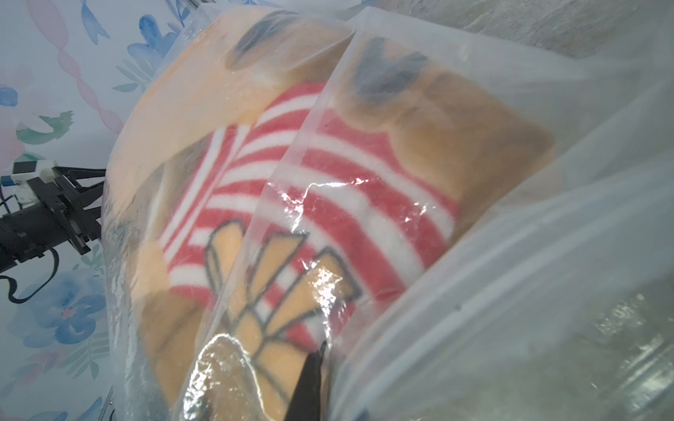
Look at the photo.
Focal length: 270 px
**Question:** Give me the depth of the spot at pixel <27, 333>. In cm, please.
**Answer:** about 48.6 centimeters

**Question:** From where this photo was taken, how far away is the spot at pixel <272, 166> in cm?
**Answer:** about 13.6 centimeters

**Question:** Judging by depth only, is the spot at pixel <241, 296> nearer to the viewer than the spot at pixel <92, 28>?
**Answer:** yes

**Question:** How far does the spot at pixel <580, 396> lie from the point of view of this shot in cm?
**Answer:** about 17.3 centimeters

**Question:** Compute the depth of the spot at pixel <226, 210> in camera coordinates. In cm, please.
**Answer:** about 14.6 centimeters

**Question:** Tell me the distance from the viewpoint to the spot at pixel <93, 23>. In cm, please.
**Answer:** about 50.8 centimeters

